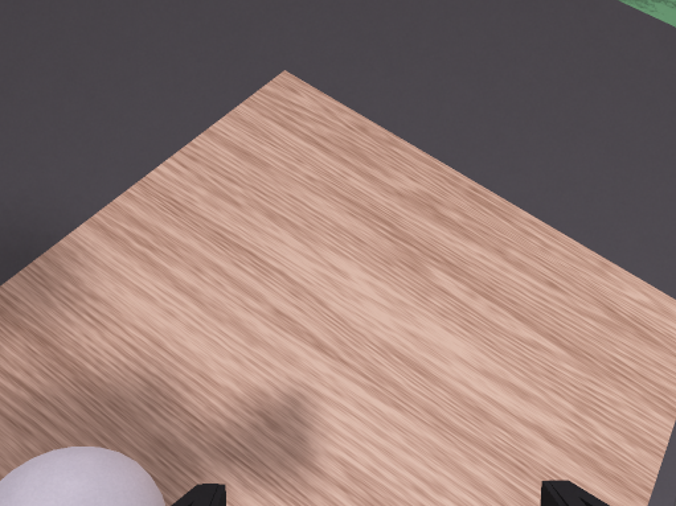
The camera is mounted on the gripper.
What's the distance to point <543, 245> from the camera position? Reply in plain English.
Judging by eye, point <543, 245> is 295 mm from the camera.
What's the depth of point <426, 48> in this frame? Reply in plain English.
Seen from the camera, point <426, 48> lies at a depth of 379 mm.
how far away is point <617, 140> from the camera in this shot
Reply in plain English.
The depth of point <617, 140> is 351 mm.
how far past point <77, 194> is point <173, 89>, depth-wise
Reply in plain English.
Compared with point <77, 194>, point <173, 89> is farther from the lens by 49 mm.
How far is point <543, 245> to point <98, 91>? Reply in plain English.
The Euclidean distance from point <543, 245> to point <98, 91> measures 258 mm.
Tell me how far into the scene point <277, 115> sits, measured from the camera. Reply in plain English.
From the viewpoint of this photo, point <277, 115> is 324 mm away.
